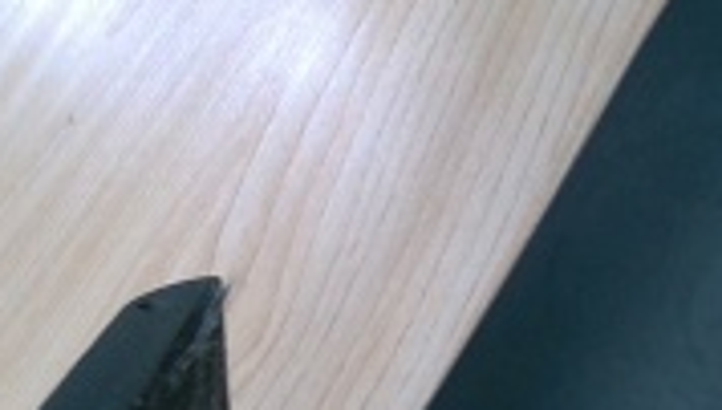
Not the pixel distance, the real one: how far is point (342, 22) from point (46, 225) (metres)?
roughly 0.107 m
Estimate depth: point (46, 225). Measure in metres.
roughly 0.268 m
How far is point (290, 318) from point (509, 168) (metres)?
roughly 0.061 m
